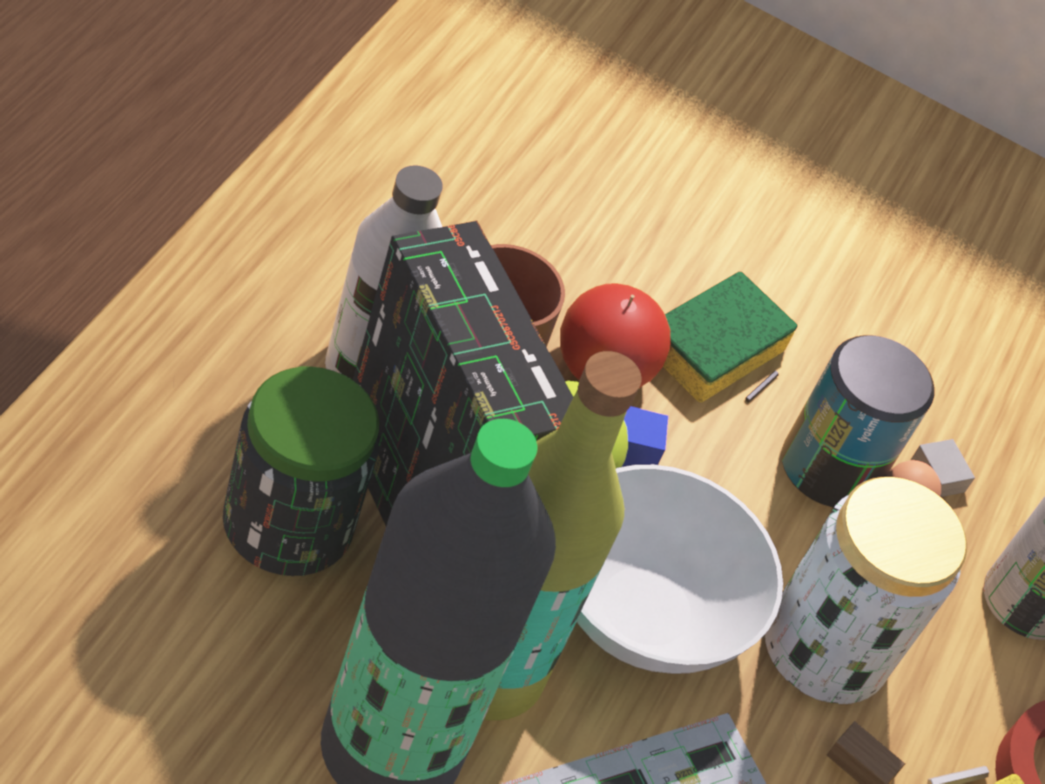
Comparing how far the sponge located at (724, 335) and the bottle located at (441, 615) are from the camera, the farther is the sponge.
The distance from the camera to point (695, 458) is 1.4 m.
In camera coordinates, point (965, 396) has a depth of 1.5 m.
Along the camera's viewing axis, the block located at (645, 436) is 1.4 m out.
